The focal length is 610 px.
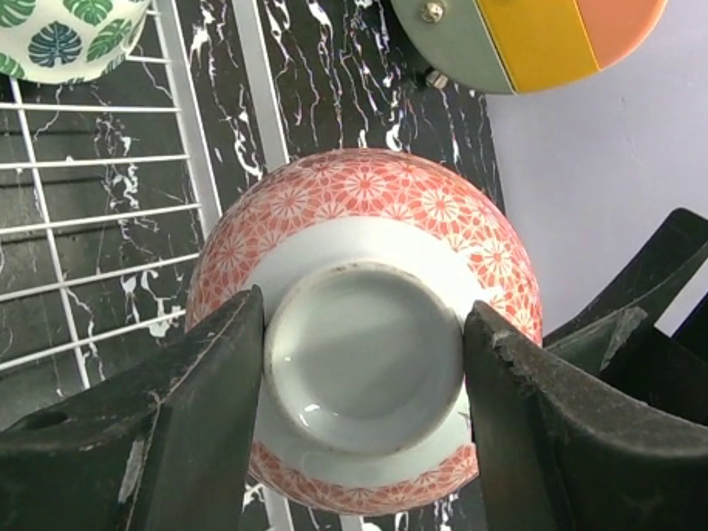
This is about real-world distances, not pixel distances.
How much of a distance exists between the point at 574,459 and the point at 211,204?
0.919ft

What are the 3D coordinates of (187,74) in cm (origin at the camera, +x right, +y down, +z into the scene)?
(-8.7, -10.0, 31.5)

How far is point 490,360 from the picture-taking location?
114mm

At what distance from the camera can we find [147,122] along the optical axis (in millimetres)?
358

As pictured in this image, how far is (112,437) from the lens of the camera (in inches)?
2.62

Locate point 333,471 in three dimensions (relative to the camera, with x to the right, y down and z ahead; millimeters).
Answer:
(-5, 52, 156)

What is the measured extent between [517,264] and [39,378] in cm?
24.3

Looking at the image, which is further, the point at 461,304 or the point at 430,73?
the point at 430,73

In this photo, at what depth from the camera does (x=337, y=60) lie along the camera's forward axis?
20.18 inches

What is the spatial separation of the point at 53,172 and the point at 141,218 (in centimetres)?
5.5

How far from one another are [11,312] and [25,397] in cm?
4.1

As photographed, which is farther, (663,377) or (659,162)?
(659,162)

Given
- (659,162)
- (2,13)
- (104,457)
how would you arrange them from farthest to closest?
(659,162), (2,13), (104,457)

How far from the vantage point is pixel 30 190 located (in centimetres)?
30.1

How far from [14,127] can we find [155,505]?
0.279m

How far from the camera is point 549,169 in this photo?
2.557ft

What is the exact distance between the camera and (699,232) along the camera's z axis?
25.2 centimetres

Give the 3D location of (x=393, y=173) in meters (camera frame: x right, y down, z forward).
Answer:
(0.011, -0.025, 0.165)

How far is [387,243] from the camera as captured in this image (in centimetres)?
14.9

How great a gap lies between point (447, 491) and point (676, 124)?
66.3 centimetres

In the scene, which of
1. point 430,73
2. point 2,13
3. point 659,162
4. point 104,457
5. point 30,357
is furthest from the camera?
point 659,162

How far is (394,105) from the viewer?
0.581 m

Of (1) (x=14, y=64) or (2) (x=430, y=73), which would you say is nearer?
(1) (x=14, y=64)
